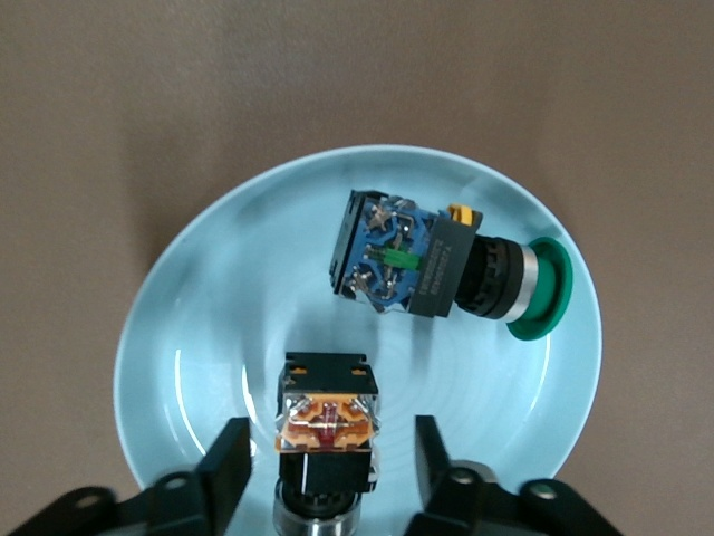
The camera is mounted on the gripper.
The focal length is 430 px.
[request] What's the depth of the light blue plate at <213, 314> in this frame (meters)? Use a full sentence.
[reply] From where the picture was taken, the light blue plate at <213, 314> is about 0.160 meters away.
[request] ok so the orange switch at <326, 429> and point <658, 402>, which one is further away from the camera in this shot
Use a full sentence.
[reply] Seen from the camera, of the orange switch at <326, 429> and point <658, 402> the further one is point <658, 402>.
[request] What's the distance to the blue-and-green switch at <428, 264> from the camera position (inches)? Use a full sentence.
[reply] The camera sees the blue-and-green switch at <428, 264> at a depth of 5.3 inches.
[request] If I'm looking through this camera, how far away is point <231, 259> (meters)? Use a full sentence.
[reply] The camera is separated from point <231, 259> by 0.154 meters.
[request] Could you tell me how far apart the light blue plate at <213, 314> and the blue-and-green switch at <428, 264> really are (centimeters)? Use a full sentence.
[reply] The light blue plate at <213, 314> and the blue-and-green switch at <428, 264> are 8.2 centimeters apart.
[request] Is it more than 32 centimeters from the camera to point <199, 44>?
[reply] no
